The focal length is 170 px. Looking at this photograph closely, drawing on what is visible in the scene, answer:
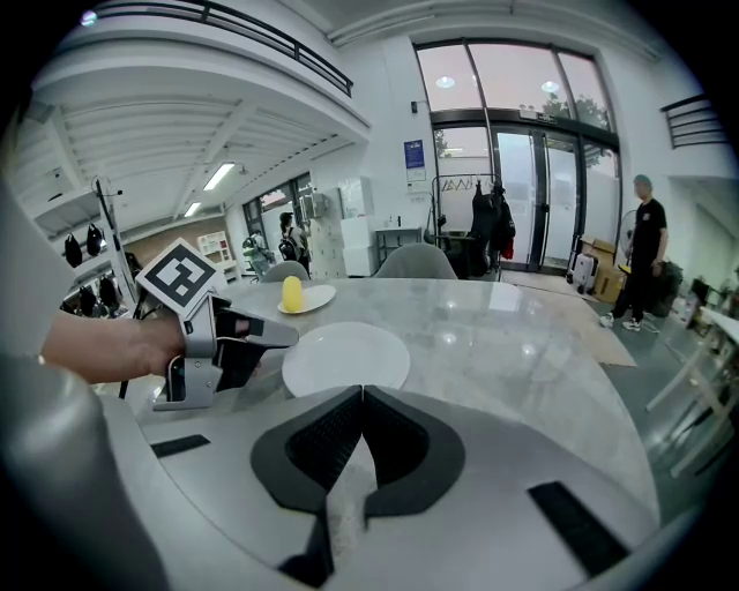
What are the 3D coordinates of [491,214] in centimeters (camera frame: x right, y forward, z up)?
(116.1, 129.8, 79.1)

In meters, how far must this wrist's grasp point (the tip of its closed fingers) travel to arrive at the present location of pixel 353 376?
0.106

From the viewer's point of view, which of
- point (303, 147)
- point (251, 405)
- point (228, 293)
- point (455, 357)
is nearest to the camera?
point (251, 405)

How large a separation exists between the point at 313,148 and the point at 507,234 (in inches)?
147.02

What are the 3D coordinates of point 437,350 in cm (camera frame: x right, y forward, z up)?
(10.4, 23.6, -7.3)

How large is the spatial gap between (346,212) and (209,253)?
449.8 centimetres

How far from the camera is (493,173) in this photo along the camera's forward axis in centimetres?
201.0

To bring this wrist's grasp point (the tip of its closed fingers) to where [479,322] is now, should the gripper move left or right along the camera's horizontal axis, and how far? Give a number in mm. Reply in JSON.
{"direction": "right", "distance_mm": 212}

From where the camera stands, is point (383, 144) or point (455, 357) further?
point (383, 144)

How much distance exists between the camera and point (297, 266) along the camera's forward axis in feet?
2.195

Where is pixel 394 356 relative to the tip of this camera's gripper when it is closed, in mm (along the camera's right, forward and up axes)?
(47, 120, -22)

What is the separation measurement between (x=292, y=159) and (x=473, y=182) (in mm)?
3578

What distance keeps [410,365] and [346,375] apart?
84 mm

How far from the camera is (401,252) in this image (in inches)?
31.51

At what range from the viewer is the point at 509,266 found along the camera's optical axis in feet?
8.252

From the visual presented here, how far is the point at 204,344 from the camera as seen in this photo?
117 mm

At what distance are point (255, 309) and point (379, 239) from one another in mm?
2814

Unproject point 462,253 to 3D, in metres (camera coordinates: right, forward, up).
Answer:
(0.906, 1.466, 0.435)

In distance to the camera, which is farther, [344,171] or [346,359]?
[344,171]

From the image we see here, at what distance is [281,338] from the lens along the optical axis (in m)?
0.204

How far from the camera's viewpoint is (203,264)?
133mm

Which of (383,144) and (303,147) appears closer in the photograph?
(383,144)

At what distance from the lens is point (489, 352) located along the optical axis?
0.700ft

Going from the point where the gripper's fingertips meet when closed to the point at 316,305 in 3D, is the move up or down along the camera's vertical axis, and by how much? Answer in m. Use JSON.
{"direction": "up", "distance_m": 0.041}

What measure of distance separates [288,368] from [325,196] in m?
3.270

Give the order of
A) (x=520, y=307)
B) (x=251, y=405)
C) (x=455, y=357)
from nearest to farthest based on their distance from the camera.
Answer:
1. (x=251, y=405)
2. (x=455, y=357)
3. (x=520, y=307)

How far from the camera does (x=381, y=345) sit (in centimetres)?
25.1
